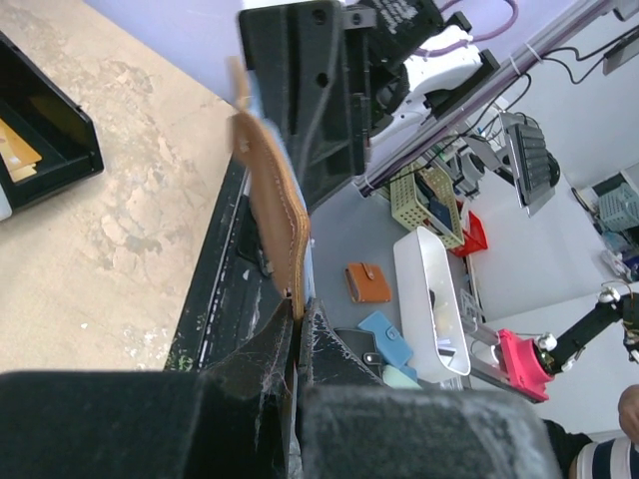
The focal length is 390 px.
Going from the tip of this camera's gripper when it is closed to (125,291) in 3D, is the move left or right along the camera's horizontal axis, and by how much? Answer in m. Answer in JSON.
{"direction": "left", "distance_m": 0.232}

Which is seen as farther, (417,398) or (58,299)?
(58,299)

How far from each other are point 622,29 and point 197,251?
765mm

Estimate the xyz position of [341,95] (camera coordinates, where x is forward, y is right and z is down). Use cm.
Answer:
(22.2, 1.0, -8.5)

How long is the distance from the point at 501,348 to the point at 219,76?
93.4 cm

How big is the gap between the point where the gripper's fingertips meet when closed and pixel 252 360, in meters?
0.063

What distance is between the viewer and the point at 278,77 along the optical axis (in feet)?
0.678

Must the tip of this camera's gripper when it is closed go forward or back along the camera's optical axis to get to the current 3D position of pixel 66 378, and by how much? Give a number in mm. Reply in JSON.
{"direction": "back", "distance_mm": 116}

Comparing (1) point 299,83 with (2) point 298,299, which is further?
(1) point 299,83

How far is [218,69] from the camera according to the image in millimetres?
775

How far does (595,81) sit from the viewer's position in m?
2.233

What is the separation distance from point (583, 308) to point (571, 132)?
1135mm

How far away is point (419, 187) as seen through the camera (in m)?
1.050

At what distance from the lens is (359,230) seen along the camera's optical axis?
0.871m

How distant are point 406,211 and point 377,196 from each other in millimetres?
88

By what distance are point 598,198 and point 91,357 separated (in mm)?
3240

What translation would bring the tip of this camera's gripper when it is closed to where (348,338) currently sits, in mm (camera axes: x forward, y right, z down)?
(502, 49, 136)

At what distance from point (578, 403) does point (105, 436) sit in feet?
8.523

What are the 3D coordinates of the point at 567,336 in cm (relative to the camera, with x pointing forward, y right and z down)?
(95.6, 60.5, 23.4)

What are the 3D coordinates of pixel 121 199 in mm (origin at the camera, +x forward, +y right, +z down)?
(521, -274, -59)

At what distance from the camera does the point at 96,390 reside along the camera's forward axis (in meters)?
0.032

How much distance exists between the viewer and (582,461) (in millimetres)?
913

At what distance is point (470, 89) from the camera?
0.519 metres

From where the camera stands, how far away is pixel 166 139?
62.8cm

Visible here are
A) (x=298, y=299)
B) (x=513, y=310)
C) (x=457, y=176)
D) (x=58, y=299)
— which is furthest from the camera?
(x=513, y=310)

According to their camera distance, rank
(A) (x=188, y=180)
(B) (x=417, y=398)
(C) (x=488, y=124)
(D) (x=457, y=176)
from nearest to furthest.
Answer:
(B) (x=417, y=398)
(A) (x=188, y=180)
(C) (x=488, y=124)
(D) (x=457, y=176)

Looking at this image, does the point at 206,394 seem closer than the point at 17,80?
Yes
